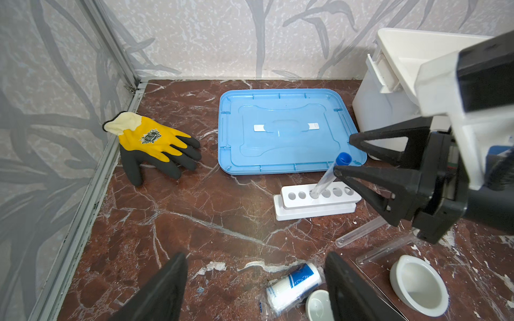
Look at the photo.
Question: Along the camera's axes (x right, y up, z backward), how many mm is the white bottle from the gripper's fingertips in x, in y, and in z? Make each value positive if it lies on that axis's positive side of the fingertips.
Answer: (57, -122, -168)

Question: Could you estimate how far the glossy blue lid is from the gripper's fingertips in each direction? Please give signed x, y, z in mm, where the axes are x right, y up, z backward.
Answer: (90, 172, -390)

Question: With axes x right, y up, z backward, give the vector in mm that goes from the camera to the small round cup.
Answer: (85, -188, -252)

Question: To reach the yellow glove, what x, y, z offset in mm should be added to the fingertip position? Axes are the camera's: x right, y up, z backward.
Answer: (-228, 91, -296)

